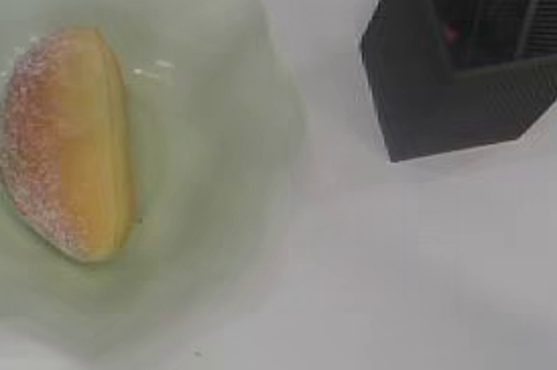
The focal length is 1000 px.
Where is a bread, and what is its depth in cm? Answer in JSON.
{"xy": [62, 133], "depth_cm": 46.0}
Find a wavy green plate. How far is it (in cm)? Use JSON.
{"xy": [214, 108], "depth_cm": 51.6}
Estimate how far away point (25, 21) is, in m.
0.524
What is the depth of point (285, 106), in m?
0.479
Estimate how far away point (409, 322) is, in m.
0.504
